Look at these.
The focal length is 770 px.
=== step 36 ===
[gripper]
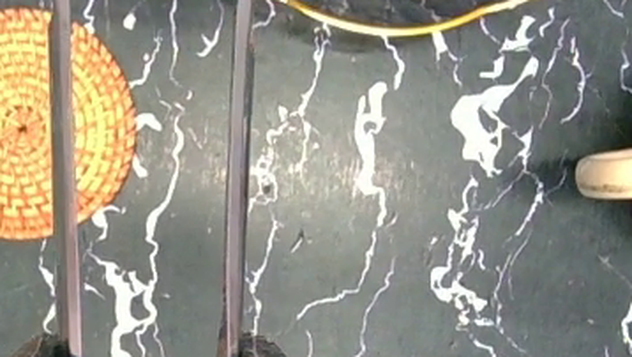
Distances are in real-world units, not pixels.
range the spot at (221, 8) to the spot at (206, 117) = 0.052 meters
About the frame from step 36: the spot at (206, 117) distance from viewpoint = 0.366 meters
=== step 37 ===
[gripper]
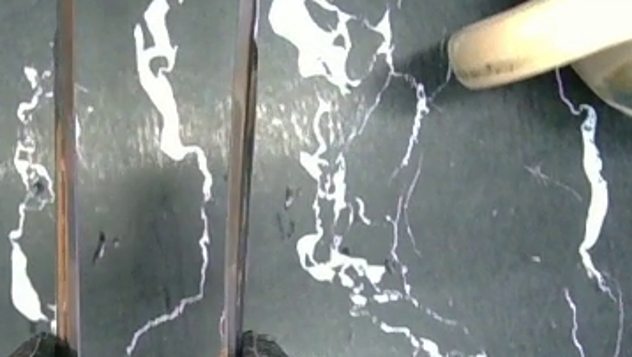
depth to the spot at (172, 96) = 0.255 meters
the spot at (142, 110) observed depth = 0.253 meters
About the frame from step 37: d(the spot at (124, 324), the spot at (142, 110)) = 0.072 meters
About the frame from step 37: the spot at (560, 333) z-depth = 0.281 meters
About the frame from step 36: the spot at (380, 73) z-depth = 0.381 meters
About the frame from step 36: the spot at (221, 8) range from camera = 0.369 meters
